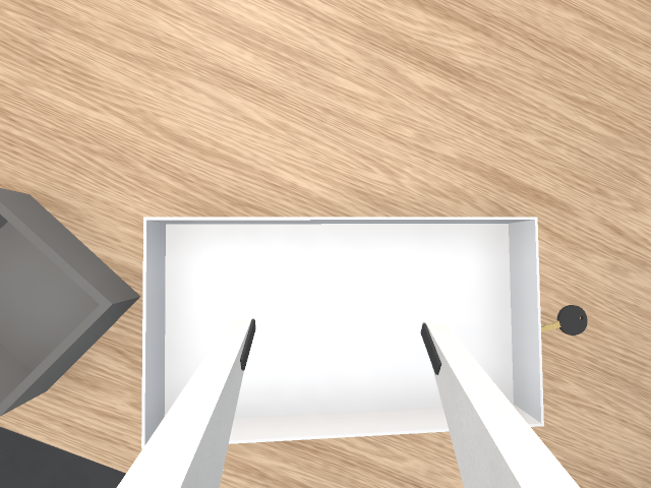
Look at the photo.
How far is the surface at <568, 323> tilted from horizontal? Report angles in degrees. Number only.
0

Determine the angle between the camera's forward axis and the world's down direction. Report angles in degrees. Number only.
5

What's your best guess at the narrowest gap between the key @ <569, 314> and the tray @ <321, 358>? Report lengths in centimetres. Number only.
1.4

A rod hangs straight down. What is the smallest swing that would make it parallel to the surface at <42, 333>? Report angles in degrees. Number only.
90

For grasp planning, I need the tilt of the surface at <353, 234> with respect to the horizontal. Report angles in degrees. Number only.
0

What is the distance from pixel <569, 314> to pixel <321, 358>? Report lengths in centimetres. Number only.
23.7

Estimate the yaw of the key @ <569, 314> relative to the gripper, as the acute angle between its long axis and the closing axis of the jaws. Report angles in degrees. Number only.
24

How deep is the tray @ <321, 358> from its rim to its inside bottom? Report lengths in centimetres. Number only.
3.4

